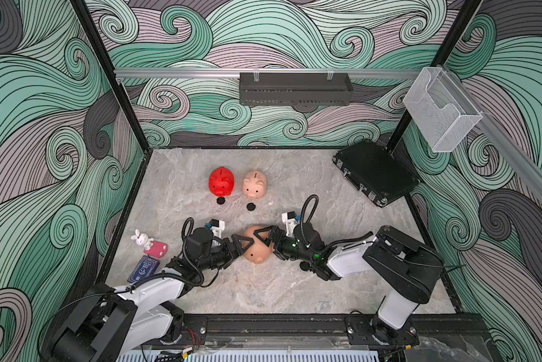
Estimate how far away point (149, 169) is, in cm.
115.1
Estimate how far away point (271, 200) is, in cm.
104.3
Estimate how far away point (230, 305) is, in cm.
79.9
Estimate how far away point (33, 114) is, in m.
0.647
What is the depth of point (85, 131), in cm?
85.1
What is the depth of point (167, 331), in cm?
63.1
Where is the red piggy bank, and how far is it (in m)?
(221, 181), 0.994 m
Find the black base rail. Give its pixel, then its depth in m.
(328, 330), 0.760 m
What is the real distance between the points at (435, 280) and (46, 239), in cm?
92.4
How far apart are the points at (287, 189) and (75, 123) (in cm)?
78.3
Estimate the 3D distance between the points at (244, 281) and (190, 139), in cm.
70.8
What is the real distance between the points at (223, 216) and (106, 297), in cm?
55.9
